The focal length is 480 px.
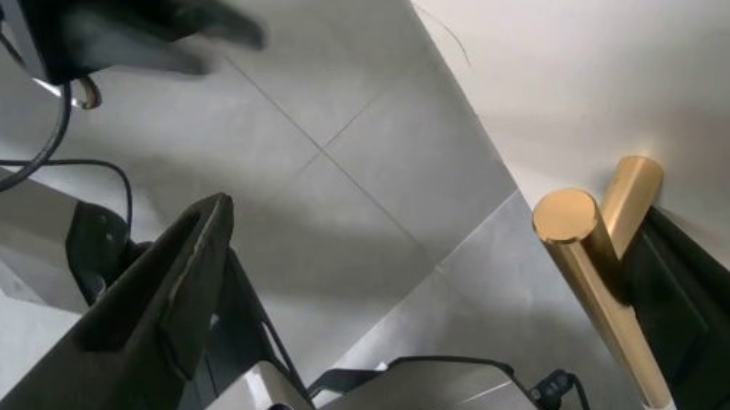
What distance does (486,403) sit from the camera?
0.56 meters

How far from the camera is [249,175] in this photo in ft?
2.19

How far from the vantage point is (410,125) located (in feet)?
2.34

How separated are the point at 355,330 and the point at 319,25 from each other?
0.60 meters

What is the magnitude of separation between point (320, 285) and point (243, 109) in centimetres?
36.4

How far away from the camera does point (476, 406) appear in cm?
56.7

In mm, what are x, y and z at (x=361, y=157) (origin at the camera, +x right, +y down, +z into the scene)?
(-4, -73, 717)

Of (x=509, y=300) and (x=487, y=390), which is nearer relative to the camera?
(x=487, y=390)

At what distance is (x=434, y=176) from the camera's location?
78.3 centimetres

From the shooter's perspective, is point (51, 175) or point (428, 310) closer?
point (51, 175)

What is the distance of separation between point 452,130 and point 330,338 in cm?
47.9

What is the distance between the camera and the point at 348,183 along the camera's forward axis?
2.418 feet

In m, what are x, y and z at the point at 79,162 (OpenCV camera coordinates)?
(-0.347, -0.052, 0.581)

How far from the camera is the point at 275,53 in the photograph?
58.5cm

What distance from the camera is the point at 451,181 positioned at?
31.56 inches

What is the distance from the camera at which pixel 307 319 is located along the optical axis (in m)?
0.89

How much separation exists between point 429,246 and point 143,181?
0.49 meters

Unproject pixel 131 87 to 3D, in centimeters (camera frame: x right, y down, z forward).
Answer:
(-27.0, -13.6, 55.5)

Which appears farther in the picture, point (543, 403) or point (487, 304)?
point (487, 304)

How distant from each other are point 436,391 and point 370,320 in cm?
36.3

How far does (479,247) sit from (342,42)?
19.03 inches
